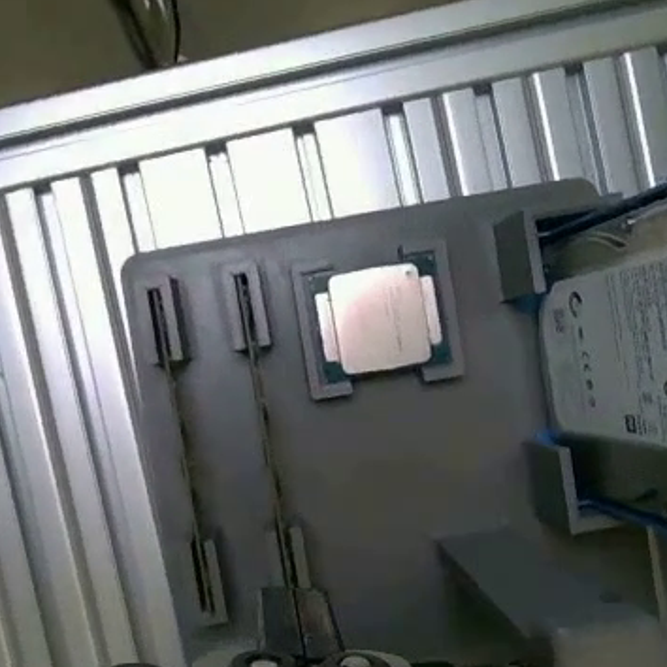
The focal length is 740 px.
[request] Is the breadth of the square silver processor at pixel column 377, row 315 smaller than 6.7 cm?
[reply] yes
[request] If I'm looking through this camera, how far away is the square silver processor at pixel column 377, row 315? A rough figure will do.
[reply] 31 cm
